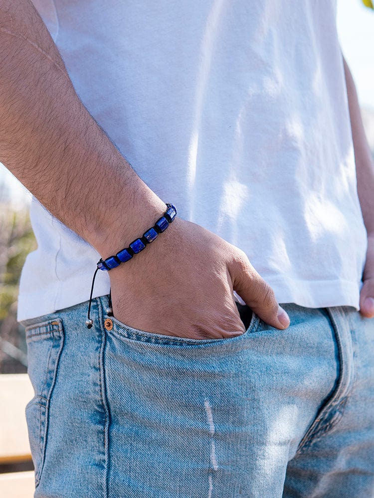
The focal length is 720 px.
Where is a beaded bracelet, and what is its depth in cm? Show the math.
Location: (131, 251)
Opposite edges: (86, 324), (173, 205)
Apparent span = √((173 − 86)² + (324 − 205)²) = 147 px
Physical span ≈ 11.5 cm
Depth = focal length × physical span / apparent span = 720 × 11.5 / 147 = 56.3 cm
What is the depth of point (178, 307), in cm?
56.0
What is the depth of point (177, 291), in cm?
56.0
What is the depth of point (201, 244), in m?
0.572
